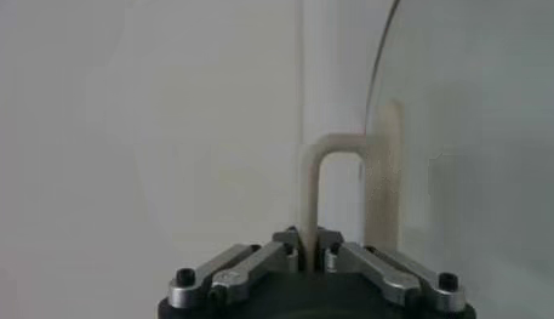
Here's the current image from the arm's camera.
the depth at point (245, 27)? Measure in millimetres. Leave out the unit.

562

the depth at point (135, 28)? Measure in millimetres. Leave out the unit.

541

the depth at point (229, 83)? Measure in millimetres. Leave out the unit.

567

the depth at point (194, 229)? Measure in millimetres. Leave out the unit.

583

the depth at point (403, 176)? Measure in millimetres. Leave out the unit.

294

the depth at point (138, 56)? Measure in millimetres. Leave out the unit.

546

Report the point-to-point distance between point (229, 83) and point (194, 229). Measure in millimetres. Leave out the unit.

216

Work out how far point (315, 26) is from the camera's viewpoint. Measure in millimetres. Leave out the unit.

489

